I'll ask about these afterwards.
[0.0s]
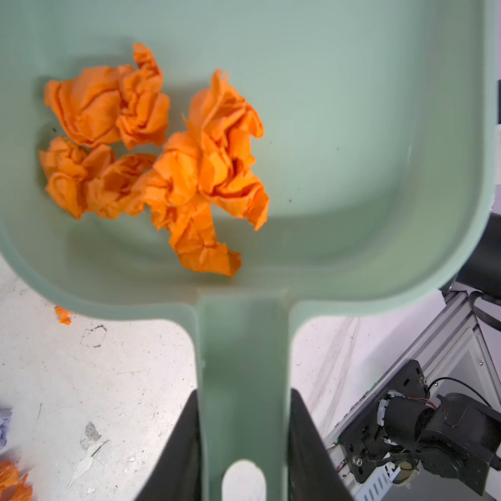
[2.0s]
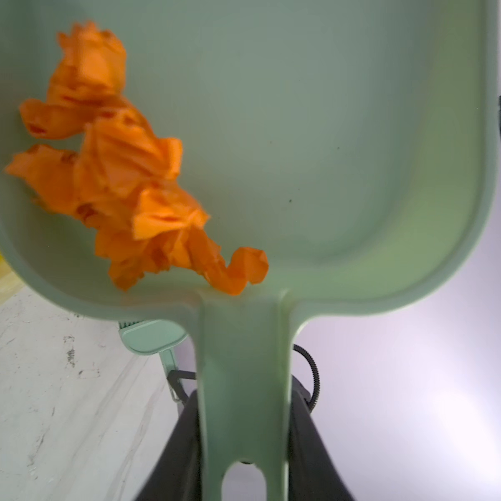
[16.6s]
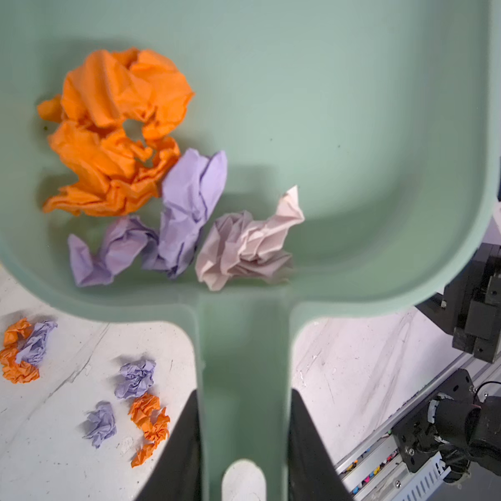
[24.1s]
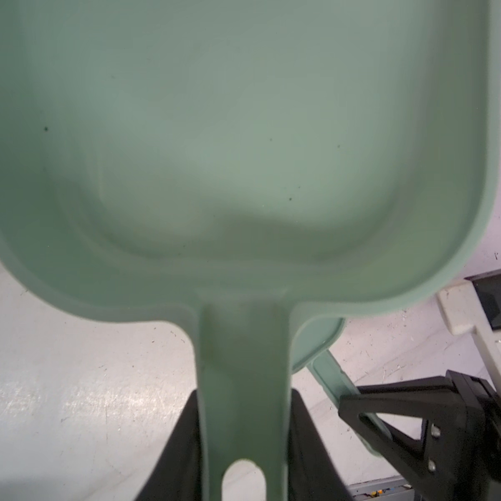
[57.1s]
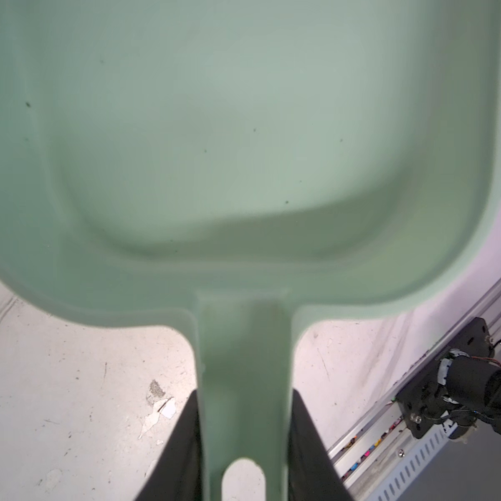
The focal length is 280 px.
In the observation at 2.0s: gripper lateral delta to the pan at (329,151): Right by 3.1 centimeters.
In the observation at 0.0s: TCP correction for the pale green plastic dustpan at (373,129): Right by 4.6 centimeters, up by 7.7 centimeters.
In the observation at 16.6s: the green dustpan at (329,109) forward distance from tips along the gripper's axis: 4.3 centimeters.
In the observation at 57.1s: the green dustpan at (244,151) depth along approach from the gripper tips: 3.4 centimeters.
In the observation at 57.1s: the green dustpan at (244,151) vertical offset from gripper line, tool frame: Up by 7.2 centimeters.
